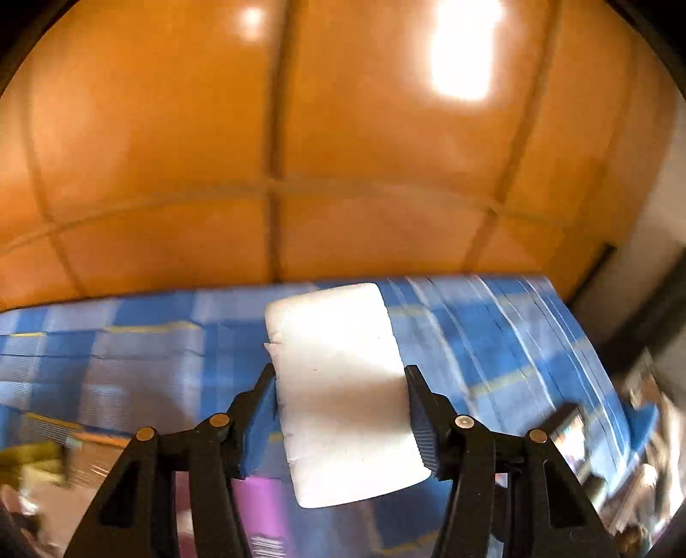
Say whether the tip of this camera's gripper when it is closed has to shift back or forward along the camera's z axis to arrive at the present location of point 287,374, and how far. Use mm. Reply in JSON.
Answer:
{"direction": "back", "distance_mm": 22}

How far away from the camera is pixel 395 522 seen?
202 millimetres

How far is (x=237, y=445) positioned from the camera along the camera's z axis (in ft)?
0.21

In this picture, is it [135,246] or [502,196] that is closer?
[135,246]

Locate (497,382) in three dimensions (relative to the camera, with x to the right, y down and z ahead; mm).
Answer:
(242, 128, 343)

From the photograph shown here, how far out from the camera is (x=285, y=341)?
11.6cm

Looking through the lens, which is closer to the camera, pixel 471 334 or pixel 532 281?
pixel 471 334

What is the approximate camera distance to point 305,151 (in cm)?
28.1

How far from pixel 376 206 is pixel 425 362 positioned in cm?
23.5

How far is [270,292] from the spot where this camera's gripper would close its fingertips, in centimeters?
29.7

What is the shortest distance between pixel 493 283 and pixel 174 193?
61.6 cm

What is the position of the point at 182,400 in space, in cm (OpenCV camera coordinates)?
(-18.8, 12.0, 25.6)

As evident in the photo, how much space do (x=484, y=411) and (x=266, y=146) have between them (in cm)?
44.7

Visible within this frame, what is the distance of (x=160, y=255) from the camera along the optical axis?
12.77 inches

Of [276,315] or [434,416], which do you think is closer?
[434,416]

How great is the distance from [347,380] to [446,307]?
14.88 inches

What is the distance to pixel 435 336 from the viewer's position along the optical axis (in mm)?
390

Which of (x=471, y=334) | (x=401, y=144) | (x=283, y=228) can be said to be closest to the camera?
(x=401, y=144)

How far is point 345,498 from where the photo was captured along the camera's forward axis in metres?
0.09

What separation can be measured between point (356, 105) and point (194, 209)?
0.24 metres

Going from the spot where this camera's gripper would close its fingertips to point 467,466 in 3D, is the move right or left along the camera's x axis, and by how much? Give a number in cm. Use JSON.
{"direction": "right", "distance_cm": 3.3}

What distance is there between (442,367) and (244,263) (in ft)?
1.09

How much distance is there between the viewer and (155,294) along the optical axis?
0.36m

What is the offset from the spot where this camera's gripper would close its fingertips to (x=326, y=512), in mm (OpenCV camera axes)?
(-14, 182, 74)

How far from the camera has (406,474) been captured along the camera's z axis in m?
0.09

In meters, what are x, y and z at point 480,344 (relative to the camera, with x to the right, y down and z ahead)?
(0.234, 0.074, 0.392)

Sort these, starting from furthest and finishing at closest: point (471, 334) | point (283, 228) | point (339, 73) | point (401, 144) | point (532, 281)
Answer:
point (532, 281), point (471, 334), point (283, 228), point (401, 144), point (339, 73)
